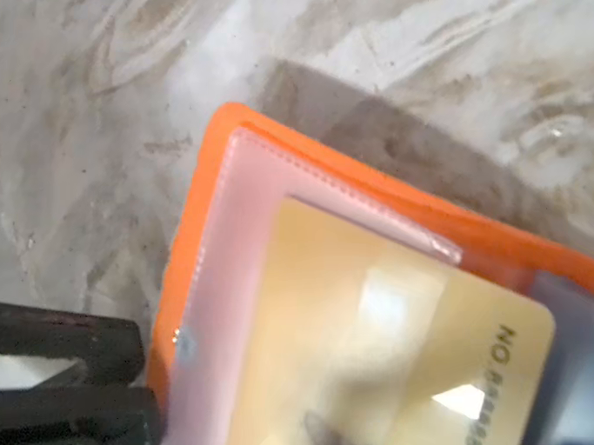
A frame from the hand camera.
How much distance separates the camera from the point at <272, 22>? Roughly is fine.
0.14 m
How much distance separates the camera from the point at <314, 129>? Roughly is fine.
0.13 m
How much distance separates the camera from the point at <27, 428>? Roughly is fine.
0.13 m
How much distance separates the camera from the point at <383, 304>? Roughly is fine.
0.10 m
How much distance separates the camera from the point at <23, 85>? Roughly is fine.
0.20 m
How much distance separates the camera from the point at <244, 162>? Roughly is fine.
0.12 m
